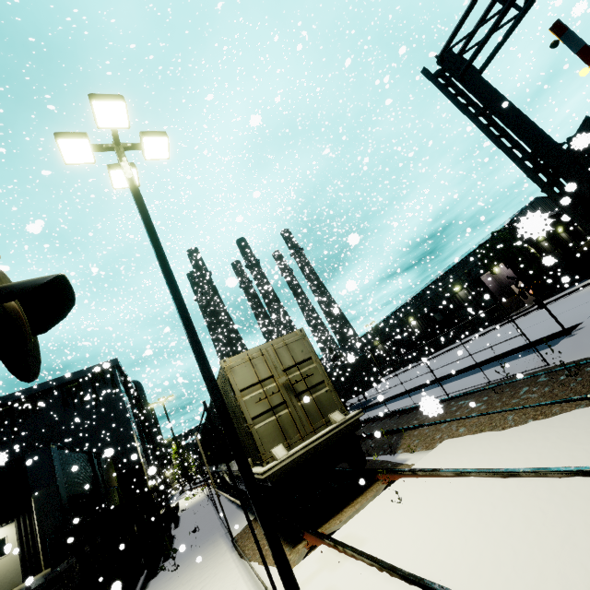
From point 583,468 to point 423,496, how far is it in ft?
7.77

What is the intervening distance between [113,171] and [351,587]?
981 cm

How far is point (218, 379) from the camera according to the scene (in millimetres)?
8750

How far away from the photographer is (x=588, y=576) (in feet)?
7.70

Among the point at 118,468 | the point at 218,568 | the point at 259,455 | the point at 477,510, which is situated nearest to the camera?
the point at 477,510

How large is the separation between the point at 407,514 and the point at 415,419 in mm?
6169

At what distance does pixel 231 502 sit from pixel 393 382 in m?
26.1

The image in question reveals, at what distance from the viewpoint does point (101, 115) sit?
663cm

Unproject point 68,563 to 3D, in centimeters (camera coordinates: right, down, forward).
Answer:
(-754, 895, 983)

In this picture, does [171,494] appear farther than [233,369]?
Yes

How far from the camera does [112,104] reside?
6.54 meters

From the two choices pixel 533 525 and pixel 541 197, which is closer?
pixel 533 525

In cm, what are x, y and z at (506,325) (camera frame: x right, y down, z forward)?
(2005, 293, 2795)

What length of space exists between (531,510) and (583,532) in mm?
652

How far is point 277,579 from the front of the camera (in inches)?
207

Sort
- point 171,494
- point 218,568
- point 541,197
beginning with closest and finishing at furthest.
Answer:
point 218,568 < point 541,197 < point 171,494

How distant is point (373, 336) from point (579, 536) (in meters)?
49.7

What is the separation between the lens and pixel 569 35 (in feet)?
24.9

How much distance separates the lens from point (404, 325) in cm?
4450

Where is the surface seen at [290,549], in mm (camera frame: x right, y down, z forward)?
(-83, 5120, 5926)

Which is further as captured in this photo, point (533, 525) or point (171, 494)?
point (171, 494)

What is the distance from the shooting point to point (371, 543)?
175 inches

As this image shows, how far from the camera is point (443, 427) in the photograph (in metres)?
7.64
